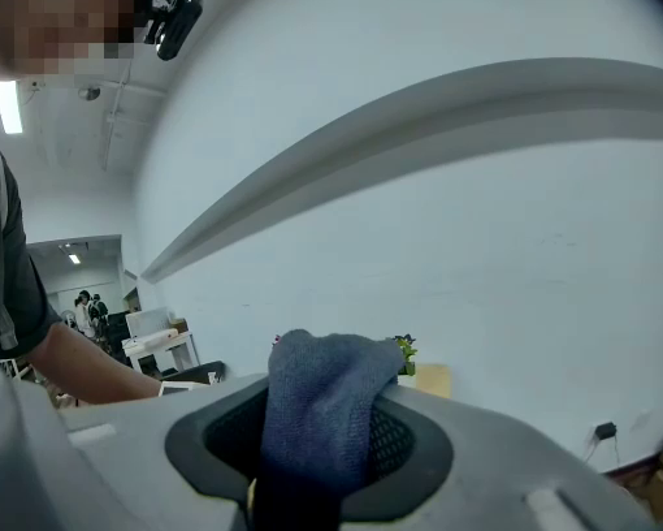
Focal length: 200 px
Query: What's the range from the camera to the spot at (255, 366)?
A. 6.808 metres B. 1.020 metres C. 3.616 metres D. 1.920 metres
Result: B
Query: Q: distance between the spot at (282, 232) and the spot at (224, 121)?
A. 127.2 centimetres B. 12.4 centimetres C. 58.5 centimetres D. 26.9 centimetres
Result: C
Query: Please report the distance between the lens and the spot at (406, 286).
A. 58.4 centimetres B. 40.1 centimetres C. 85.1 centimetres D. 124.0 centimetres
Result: A
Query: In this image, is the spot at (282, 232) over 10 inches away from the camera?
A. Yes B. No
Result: A
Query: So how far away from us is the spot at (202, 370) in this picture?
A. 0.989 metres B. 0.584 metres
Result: A
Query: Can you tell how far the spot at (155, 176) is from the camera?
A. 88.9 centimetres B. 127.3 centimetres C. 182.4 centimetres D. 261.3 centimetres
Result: B
